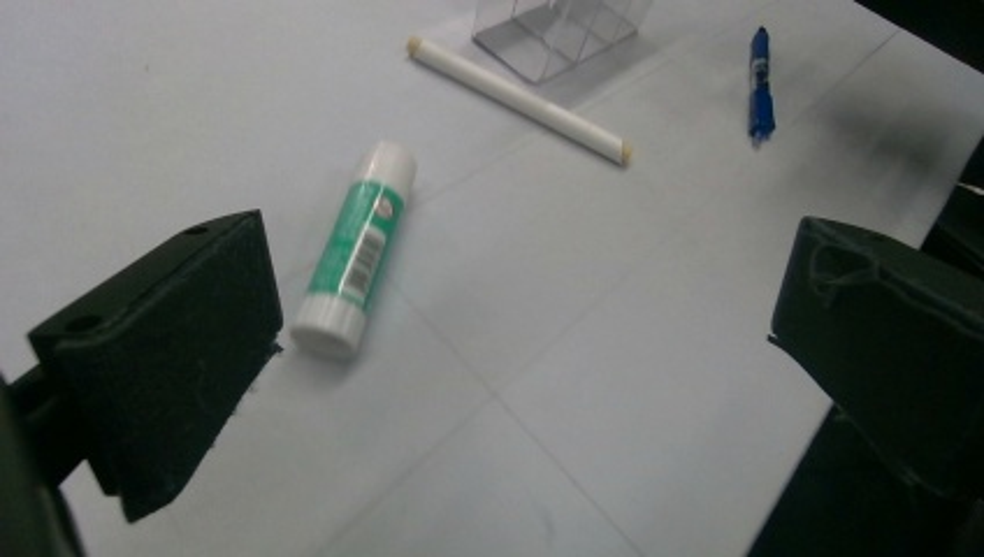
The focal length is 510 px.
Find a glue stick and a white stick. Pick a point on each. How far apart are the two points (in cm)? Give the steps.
Glue stick: at (330, 326), depth ~ 17.8 cm
White stick: at (435, 56), depth ~ 29.4 cm
Gap across the image ~ 14.9 cm
Depth gap = 29.4 - 17.8 = 11.6 cm
Straight-line distance = sqrt(gap across the image**2 + depth gap**2) = sqrt(14.9**2 + 11.6**2) = 18.9 cm
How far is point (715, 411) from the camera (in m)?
0.219
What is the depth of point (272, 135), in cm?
24.8
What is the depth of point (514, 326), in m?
0.220
